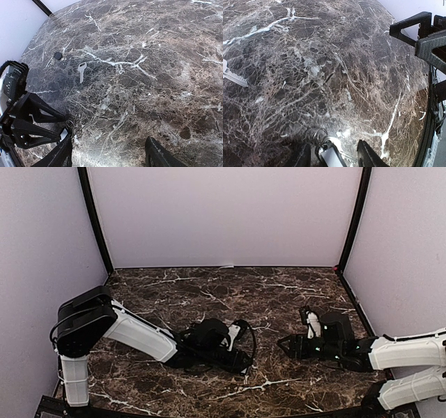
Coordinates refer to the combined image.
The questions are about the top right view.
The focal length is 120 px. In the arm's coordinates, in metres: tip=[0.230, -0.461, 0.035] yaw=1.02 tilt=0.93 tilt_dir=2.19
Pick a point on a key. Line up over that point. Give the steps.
Key: pixel (233, 76)
Going straight down, the gripper lands at: (324, 145)
Offset right in the picture ≈ -0.099 m
Offset up in the picture ≈ 0.056 m
Picture right, in the arm's axes = (cos(yaw), sin(yaw)) = (cos(1.02), sin(1.02)) = (0.523, 0.852)
Picture up, in the arm's axes = (-sin(yaw), cos(yaw)) = (-0.852, 0.523)
Move = offset right · picture right + offset up · picture up = -0.099 · (0.523, 0.852) + 0.056 · (-0.852, 0.523) = (-0.099, -0.055) m
Goal = tip + move = (0.230, -0.461) + (-0.099, -0.055) = (0.131, -0.516) m
Distance to move = √((-0.099)² + (-0.055)²) = 0.113 m
Lined up already (within 0.02 m)? 0.113 ≥ 0.02, so no
